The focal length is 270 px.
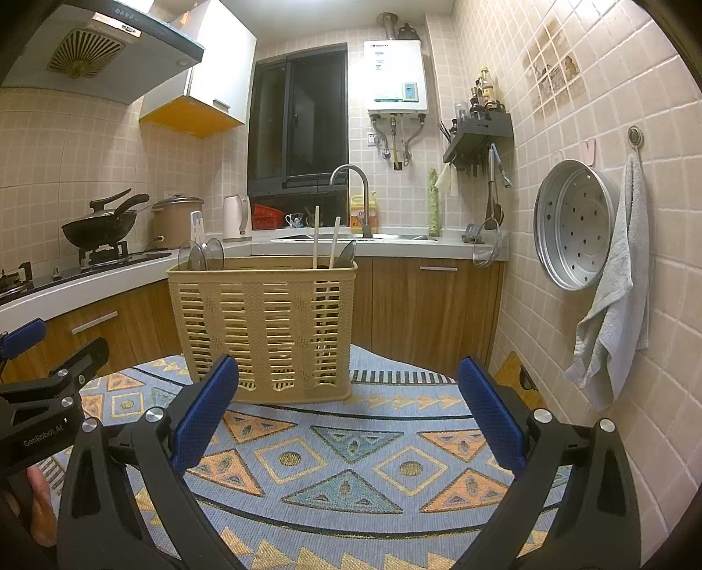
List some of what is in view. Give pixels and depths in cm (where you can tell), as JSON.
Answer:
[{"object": "steamer tray", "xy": [571, 224], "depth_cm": 45.7}, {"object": "towel", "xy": [614, 298]}]

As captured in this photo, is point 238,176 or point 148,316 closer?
point 148,316

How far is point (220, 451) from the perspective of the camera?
0.616 feet

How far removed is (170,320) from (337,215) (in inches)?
47.06

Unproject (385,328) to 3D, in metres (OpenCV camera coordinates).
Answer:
(0.143, 0.169, 1.073)

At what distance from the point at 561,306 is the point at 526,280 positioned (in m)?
0.235

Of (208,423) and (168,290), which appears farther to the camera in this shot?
(168,290)

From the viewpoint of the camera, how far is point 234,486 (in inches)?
6.05

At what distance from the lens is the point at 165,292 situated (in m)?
0.652

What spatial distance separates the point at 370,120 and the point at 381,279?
1031mm

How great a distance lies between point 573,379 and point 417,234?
4.157 feet

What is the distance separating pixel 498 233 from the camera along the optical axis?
782mm

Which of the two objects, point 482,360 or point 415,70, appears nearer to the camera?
point 482,360

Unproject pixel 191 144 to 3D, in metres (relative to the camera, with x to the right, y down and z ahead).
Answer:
(-0.965, -0.864, 1.275)

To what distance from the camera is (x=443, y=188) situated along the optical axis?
1032 millimetres

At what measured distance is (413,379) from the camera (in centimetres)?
32.0

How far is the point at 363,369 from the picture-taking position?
34.3cm

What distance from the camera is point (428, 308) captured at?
1.022 meters
